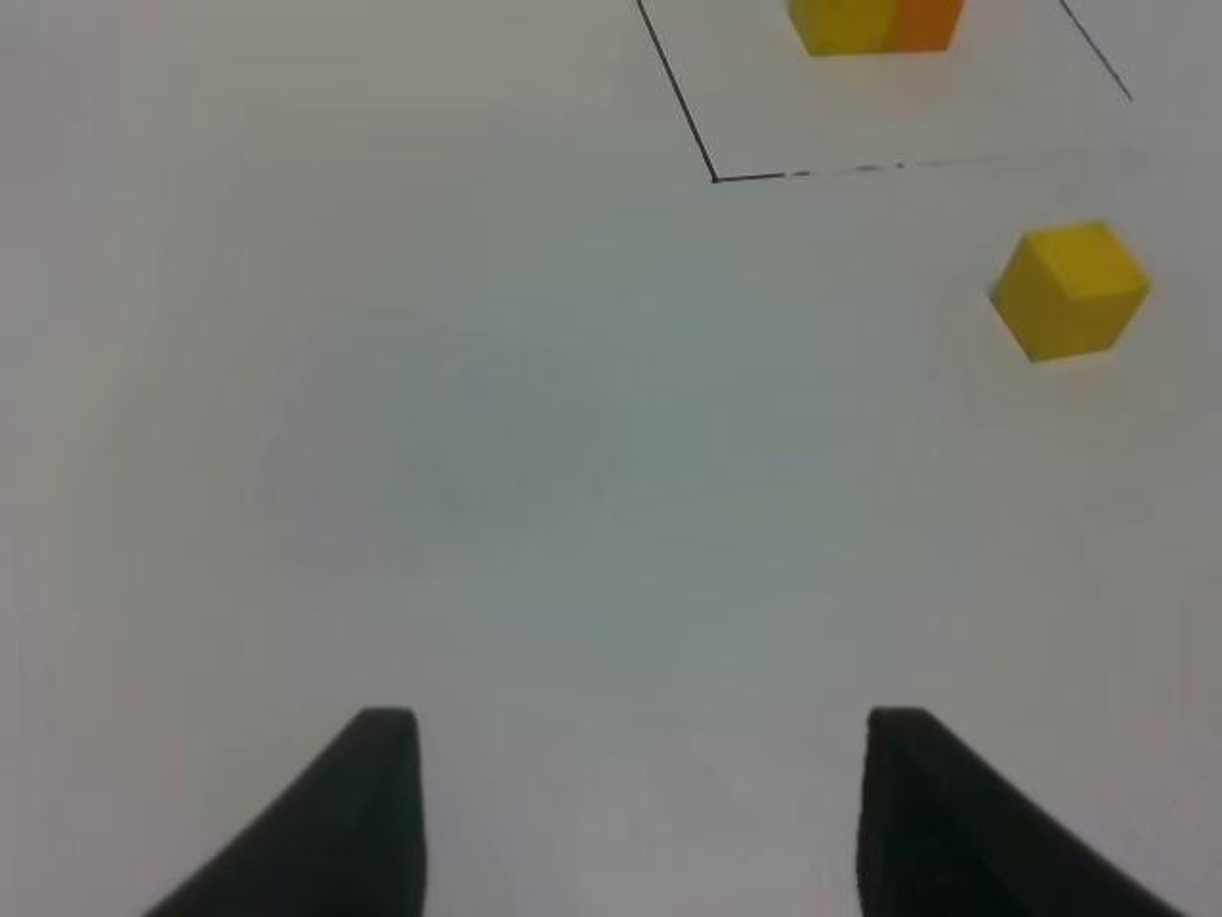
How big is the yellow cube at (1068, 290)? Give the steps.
Physical size ~ 5.7 cm
Edge pixels: (1028, 234), (1108, 346)
Size in pixels = sqrt((1108 - 1028)**2 + (346 - 234)**2) = 138 px
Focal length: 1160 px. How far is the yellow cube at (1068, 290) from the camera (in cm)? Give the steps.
Depth = focal length * physical size / size in pixels = 1160 * 5.7 / 138 = 47.9 cm
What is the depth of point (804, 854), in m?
0.355
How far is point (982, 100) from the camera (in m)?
0.586
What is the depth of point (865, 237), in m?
0.521
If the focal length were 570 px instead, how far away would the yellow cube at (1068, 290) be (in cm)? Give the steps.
Depth = focal length * physical size / size in pixels = 570 * 5.7 / 138 = 23.5 cm
